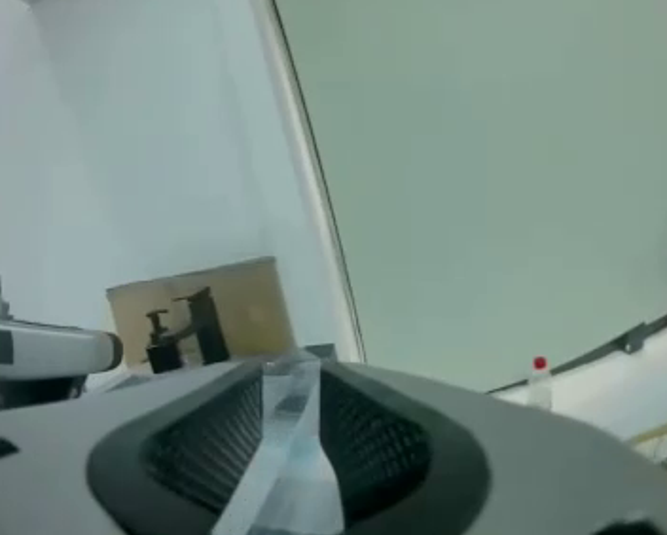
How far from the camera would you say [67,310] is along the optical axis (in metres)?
0.817

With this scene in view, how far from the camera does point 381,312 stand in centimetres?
77.3

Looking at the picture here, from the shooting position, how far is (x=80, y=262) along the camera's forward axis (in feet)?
2.495

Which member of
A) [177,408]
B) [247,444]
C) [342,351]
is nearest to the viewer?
[177,408]

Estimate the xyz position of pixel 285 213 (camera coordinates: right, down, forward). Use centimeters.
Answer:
(-10.1, -11.3, 58.6)

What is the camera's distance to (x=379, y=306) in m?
0.771

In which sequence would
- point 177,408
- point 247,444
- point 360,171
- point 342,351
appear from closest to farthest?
point 177,408
point 247,444
point 342,351
point 360,171

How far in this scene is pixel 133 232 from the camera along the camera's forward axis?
696mm

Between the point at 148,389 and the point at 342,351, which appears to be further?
the point at 342,351

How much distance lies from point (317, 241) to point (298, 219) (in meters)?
0.066

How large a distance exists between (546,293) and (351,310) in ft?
1.794

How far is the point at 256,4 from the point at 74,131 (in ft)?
2.533

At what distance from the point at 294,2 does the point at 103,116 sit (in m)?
0.724

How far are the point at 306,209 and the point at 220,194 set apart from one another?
22.7cm

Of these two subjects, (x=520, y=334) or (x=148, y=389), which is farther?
(x=520, y=334)

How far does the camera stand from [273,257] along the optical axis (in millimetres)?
605

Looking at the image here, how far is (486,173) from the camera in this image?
0.688m

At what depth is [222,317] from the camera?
0.646 metres

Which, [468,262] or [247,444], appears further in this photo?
[468,262]

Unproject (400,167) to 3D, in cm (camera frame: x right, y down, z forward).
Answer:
(17.9, -25.2, 70.6)

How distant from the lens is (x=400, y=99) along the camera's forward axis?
673 millimetres

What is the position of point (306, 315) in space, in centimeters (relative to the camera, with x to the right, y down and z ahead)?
(-5.8, 10.5, 61.9)

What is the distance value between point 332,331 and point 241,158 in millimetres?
445
